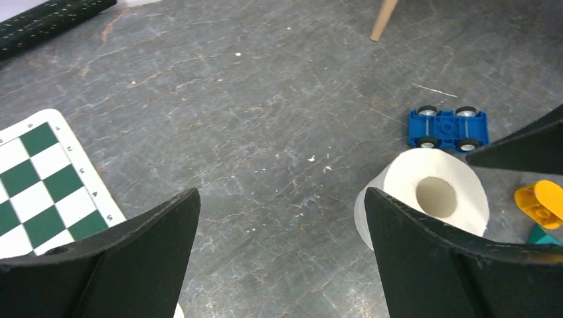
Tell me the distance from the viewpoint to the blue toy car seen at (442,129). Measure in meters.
0.383

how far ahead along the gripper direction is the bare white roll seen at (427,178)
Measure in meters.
0.081

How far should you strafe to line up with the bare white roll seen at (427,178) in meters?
right by 0.138

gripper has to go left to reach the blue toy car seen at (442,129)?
No.

